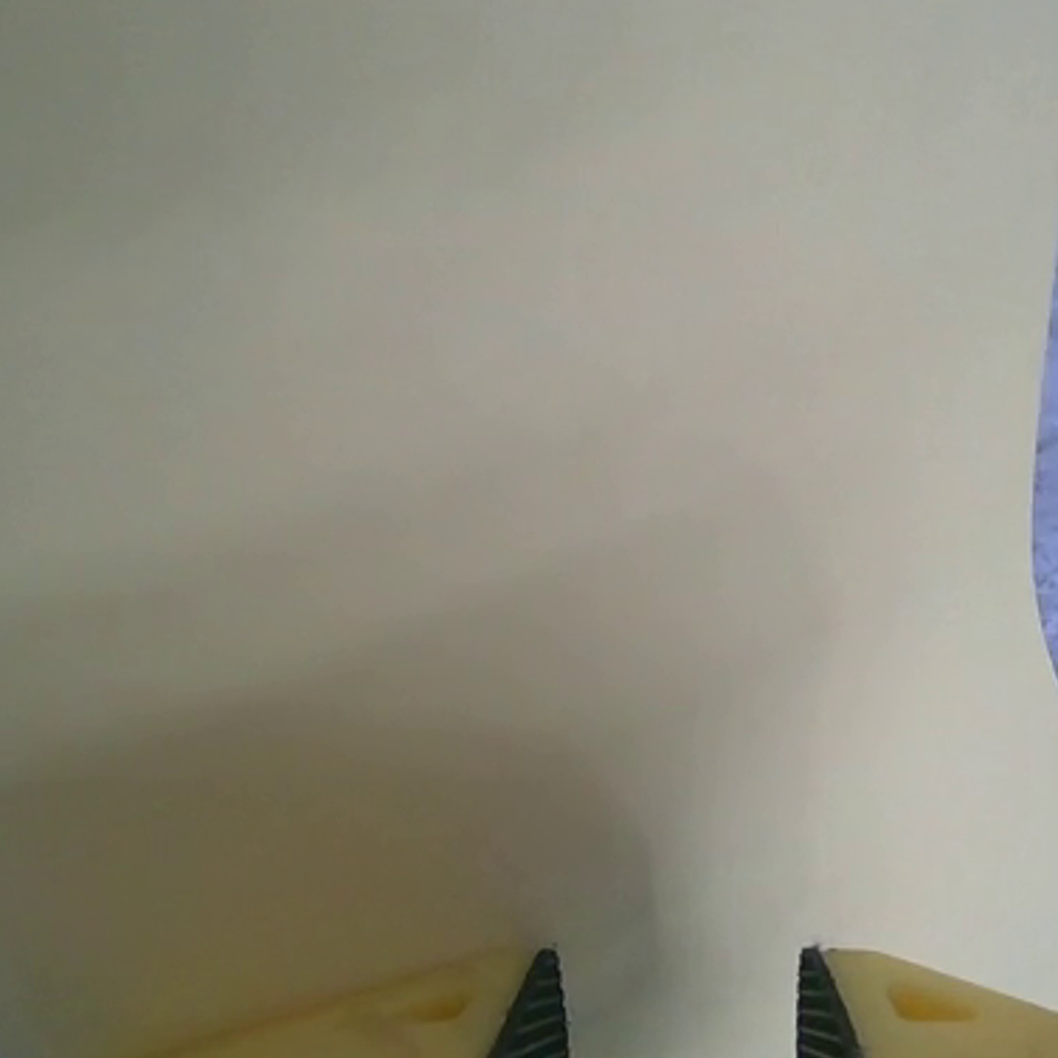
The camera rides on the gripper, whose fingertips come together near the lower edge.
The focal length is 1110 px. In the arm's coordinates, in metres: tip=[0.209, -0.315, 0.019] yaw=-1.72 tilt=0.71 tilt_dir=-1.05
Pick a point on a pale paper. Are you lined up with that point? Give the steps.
Pale paper: pixel (454, 426)
Going straight down, the gripper lands at: (627, 981)
Error right in the picture: about -0.017 m
Error up in the picture: about 0.049 m
Picture right, in the arm's axes = (cos(yaw), sin(yaw)) = (cos(-1.72), sin(-1.72)) = (-0.149, -0.989)
Picture up, in the arm's axes = (-sin(yaw), cos(yaw)) = (0.989, -0.149)
Move = error right * picture right + error up * picture up = -0.017 * (-0.149, -0.989) + 0.049 * (0.989, -0.149) = (0.051, 0.010) m
Target = tip + move = (0.209, -0.315) + (0.051, 0.010) = (0.260, -0.305) m
Distance to move = sqrt(0.051^2 + 0.010^2) = 0.052 m
Lined up (within 0.02 m)? 0.052 >= 0.02, so no
